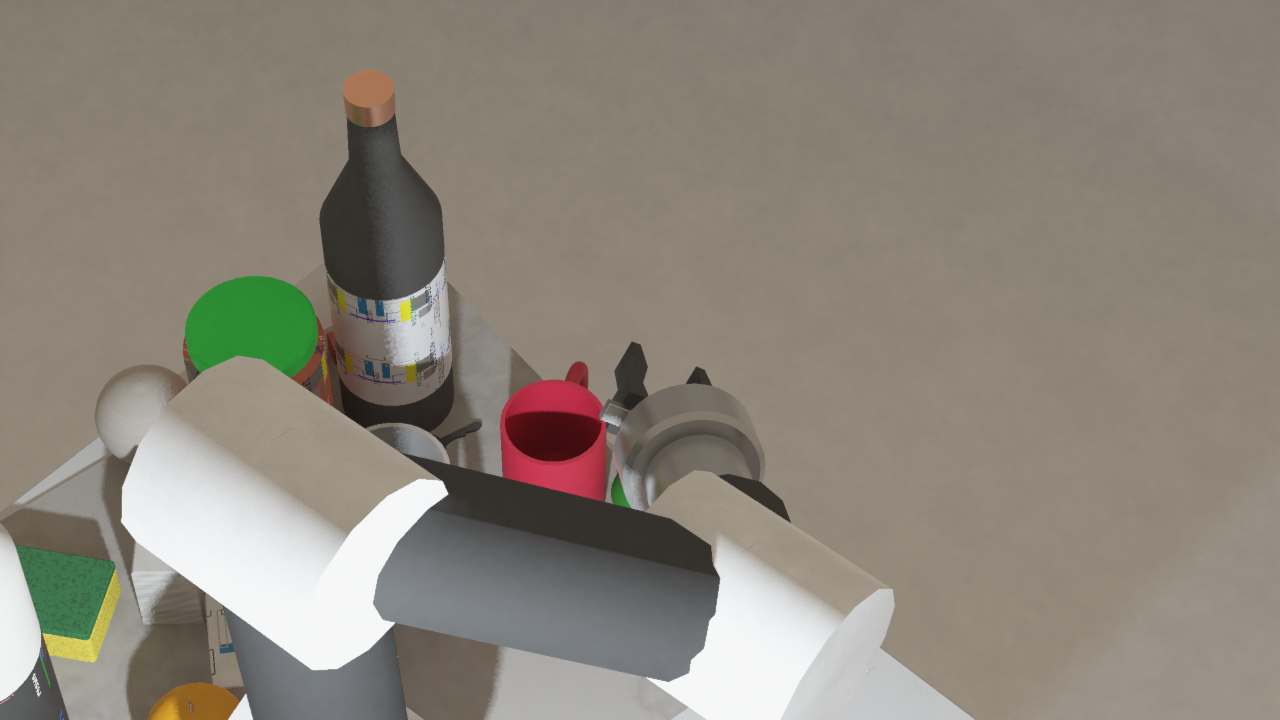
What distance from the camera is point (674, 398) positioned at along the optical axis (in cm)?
145.1

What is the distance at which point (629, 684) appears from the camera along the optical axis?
5.440 feet

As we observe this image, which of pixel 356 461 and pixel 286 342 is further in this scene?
pixel 286 342

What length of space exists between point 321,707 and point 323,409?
0.563 ft

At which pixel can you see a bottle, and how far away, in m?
(386, 272), 1.628 m

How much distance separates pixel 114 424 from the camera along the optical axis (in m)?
1.708

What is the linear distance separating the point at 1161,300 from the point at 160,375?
1.468 meters

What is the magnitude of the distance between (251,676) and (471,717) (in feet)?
1.090

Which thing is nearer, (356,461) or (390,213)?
(356,461)

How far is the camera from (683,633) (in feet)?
4.240

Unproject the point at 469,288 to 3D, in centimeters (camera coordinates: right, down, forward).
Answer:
(-18.6, -7.8, 289.0)

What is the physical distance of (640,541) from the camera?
129.0 cm

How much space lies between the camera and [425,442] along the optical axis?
1.641 m

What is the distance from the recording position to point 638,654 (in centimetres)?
129.4

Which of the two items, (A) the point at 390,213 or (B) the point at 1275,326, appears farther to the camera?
(B) the point at 1275,326

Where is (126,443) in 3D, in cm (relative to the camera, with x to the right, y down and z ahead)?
(-33.1, 5.4, 171.0)

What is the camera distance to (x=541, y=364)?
2.828m

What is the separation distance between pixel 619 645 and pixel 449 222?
1695mm
